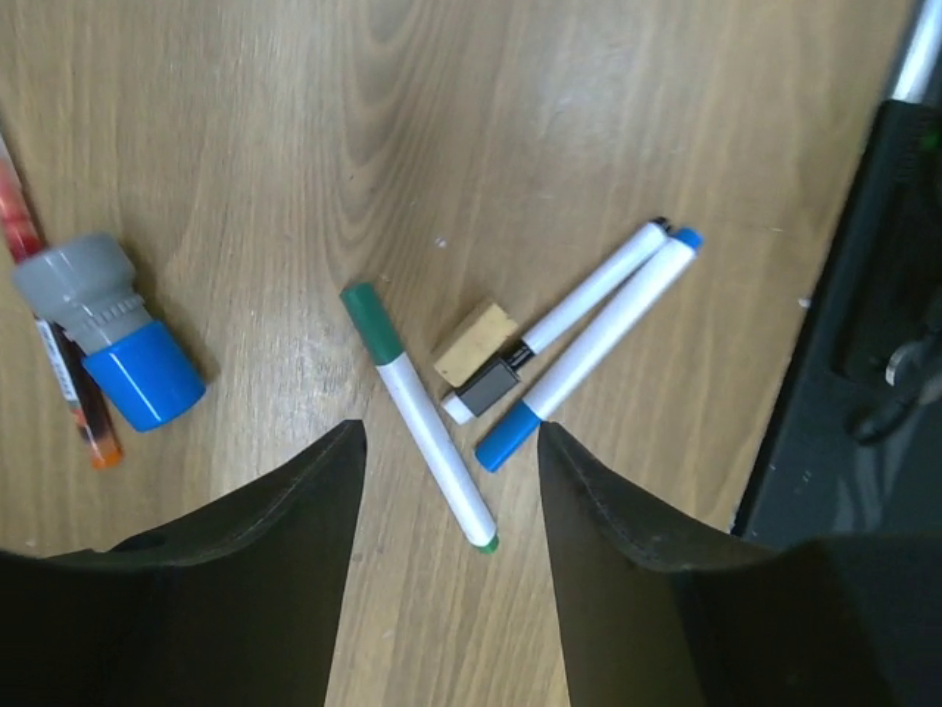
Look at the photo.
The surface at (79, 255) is 28 mm above the table.
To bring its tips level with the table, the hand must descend 81 mm.
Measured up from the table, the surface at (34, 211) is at 0 mm.
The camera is 221 mm above the table.
